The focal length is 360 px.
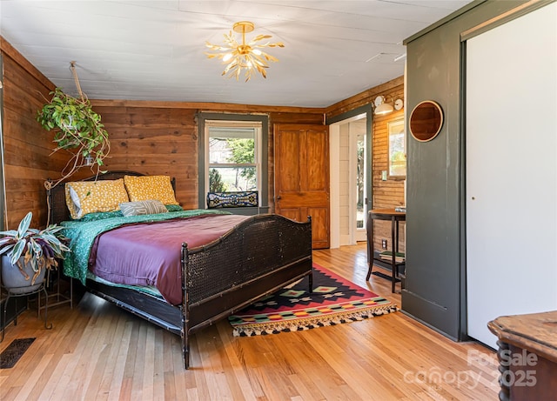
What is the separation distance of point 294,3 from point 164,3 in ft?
2.88

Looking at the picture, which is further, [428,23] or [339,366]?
[428,23]

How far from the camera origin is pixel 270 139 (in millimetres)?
5906

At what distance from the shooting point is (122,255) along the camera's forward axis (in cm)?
269

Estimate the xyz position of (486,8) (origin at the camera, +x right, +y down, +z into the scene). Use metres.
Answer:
(1.37, -1.26, 2.36)

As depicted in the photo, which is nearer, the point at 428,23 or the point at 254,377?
the point at 254,377

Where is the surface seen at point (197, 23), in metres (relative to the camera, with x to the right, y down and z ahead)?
(-0.61, -1.35, 2.73)

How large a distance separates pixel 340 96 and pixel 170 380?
4353 millimetres

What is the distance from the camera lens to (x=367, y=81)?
4.46 metres

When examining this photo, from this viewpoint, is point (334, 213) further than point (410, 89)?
Yes

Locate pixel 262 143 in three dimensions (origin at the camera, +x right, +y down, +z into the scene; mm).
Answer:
(-263, -939, 5867)

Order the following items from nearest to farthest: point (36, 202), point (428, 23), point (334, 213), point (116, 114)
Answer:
point (428, 23), point (36, 202), point (116, 114), point (334, 213)

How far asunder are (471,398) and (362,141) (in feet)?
17.8

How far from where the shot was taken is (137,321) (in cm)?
305

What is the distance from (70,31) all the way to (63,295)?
2382mm

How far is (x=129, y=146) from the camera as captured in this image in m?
5.23

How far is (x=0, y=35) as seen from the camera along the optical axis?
289cm

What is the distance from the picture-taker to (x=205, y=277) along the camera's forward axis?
7.85 feet

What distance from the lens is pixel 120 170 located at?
16.9 ft

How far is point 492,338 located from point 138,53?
3.67 metres

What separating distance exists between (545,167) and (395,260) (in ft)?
6.65

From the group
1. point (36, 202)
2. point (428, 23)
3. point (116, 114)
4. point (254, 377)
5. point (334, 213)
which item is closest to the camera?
point (254, 377)

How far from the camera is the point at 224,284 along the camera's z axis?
255cm
